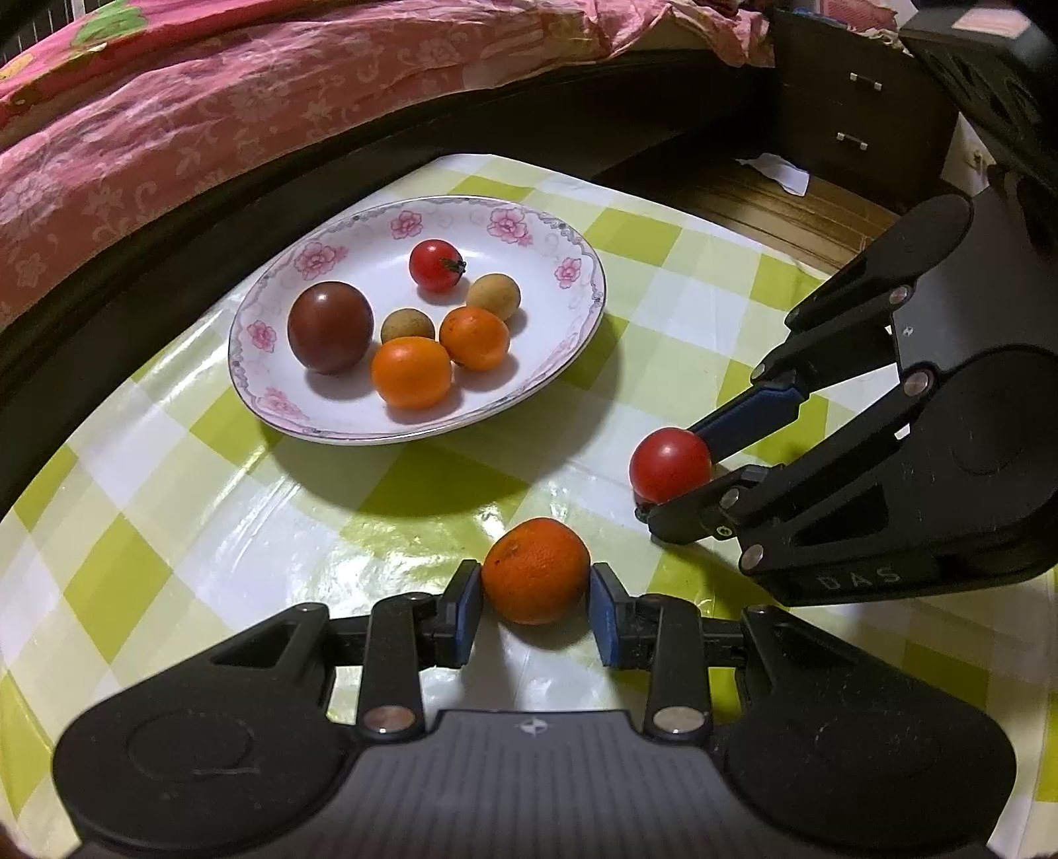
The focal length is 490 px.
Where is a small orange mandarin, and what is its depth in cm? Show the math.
Location: (536, 572)
Opposite edges: (498, 612), (576, 534)
Size in pixels = sqrt((576 - 498)^2 + (612 - 534)^2) = 110 px
True size: about 3.4 cm
Depth = focal length * true size / size in pixels = 490 * 3.4 / 110 = 15.1 cm
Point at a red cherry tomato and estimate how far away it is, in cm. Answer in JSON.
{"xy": [435, 265], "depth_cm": 23.2}
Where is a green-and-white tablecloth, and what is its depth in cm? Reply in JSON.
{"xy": [199, 529], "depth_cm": 17.3}
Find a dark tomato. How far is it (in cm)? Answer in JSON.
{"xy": [329, 326], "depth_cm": 19.1}
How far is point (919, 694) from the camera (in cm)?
5.0
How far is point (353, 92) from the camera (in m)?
0.27
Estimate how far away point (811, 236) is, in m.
0.83
